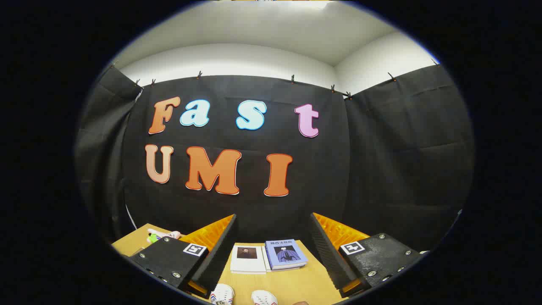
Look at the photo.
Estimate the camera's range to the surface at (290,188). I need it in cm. 85.4cm.
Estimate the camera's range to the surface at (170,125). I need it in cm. 75.0cm.
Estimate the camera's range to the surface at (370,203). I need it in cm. 69.2cm.
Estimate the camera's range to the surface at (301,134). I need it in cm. 90.4cm.
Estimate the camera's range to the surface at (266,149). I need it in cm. 84.8cm.
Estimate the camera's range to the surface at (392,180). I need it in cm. 60.2cm.
